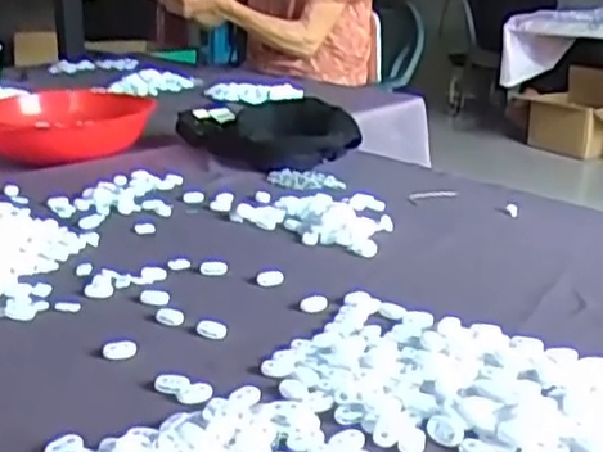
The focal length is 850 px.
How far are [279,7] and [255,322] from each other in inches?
47.78

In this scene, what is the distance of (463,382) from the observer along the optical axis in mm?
555

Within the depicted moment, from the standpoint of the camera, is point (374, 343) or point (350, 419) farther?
point (374, 343)

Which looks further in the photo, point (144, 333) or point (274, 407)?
point (144, 333)

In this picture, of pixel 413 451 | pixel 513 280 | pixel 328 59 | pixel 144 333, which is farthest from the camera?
pixel 328 59

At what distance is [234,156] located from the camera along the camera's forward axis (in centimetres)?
106.4

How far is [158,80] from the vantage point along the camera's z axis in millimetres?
1633

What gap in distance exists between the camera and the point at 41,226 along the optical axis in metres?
0.80

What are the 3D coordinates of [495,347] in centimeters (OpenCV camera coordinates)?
(13.6, 8.5, 59.6)

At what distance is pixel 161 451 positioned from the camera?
473mm

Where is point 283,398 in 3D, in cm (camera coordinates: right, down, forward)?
(-1.1, 10.9, 53.5)

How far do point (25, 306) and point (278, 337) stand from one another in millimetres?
205

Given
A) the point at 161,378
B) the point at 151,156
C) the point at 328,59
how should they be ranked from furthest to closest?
1. the point at 328,59
2. the point at 151,156
3. the point at 161,378

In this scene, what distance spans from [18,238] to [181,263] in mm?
156

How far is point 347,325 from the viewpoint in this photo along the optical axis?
633mm

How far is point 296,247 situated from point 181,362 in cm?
24.6

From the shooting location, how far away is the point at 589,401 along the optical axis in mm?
528

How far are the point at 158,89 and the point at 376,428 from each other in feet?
3.98

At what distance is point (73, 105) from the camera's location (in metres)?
1.20

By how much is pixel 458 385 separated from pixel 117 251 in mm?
367

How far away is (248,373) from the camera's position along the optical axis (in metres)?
0.58

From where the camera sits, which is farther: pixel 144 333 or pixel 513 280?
pixel 513 280

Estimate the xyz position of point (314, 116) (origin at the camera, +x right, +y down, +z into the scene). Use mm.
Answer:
(17, -146, 1130)
